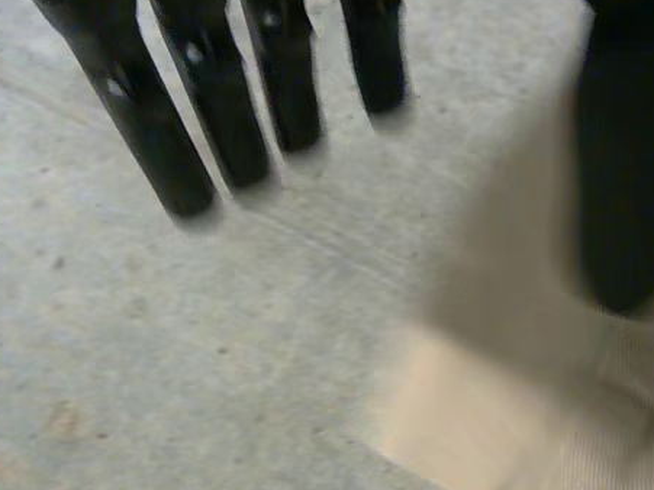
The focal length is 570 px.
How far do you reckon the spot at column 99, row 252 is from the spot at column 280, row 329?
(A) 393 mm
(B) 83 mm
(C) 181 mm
C
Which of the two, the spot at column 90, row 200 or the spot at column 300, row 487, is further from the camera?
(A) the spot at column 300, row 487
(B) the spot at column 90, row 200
B
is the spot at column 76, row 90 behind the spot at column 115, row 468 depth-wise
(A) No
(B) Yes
B
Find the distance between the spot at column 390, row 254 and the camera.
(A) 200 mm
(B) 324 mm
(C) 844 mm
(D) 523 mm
D
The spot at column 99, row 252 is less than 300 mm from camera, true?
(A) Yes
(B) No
B
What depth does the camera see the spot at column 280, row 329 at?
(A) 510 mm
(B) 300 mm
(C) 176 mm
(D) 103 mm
A
